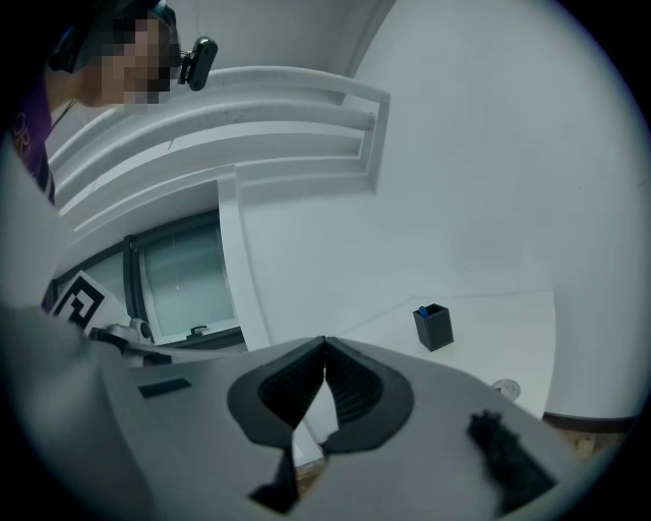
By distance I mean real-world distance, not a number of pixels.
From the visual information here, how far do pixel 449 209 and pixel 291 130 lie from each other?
105.1 cm

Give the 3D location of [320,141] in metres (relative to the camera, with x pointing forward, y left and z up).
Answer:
(0.967, 0.039, 0.867)

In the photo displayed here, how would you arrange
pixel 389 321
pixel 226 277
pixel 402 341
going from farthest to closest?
pixel 226 277 > pixel 389 321 > pixel 402 341

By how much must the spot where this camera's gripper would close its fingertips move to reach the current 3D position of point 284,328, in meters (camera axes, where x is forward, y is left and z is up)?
(0.605, 0.202, -0.288)

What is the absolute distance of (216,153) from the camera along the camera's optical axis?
73.9 centimetres

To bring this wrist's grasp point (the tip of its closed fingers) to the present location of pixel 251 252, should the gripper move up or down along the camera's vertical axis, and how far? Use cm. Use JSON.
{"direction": "up", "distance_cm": 8.8}

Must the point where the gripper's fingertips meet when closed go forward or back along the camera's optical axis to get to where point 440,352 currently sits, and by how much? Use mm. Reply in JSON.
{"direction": "forward", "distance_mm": 262}

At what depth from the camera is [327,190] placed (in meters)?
0.962

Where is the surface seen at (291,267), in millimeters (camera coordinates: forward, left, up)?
(789, 182, -39)

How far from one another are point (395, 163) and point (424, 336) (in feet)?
3.145

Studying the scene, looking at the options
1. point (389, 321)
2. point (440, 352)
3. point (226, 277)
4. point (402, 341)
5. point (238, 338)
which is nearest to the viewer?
point (440, 352)

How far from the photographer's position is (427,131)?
561 millimetres

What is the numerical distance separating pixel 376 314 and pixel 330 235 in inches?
21.78

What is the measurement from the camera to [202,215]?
0.898m

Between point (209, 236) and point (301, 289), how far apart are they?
798 millimetres

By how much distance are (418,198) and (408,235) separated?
0.240 m

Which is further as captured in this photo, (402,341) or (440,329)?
(402,341)

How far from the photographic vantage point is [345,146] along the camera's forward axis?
106.0 cm

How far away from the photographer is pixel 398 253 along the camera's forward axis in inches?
39.99

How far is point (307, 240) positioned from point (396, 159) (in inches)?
29.63

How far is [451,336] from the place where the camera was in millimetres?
384

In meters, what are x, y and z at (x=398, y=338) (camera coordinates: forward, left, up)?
(0.554, -0.294, -0.322)

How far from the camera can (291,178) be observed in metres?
0.906

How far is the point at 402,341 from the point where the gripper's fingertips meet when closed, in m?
0.579

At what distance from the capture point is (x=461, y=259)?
0.619 meters

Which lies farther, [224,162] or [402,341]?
[224,162]
